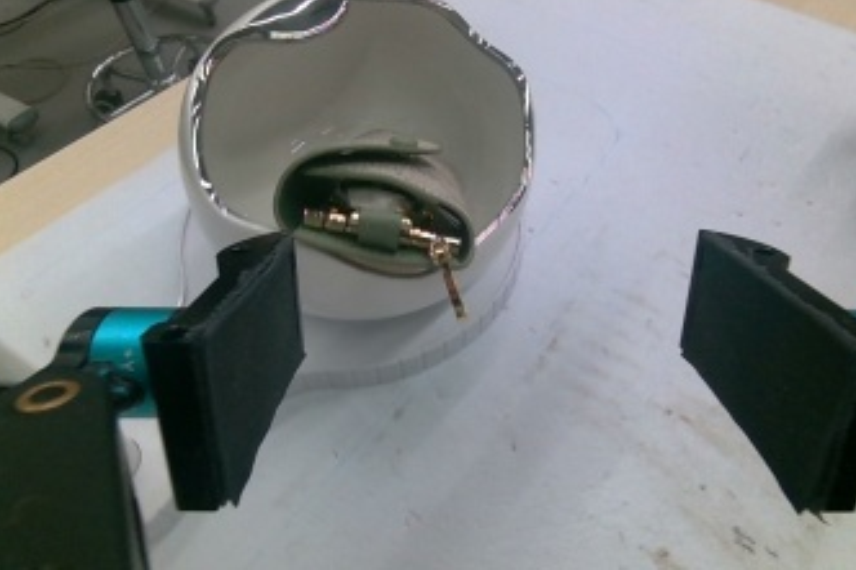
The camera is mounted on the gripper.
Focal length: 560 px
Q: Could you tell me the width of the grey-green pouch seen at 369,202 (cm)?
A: ~5.8 cm
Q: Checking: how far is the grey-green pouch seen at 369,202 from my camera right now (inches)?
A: ~6.7 in
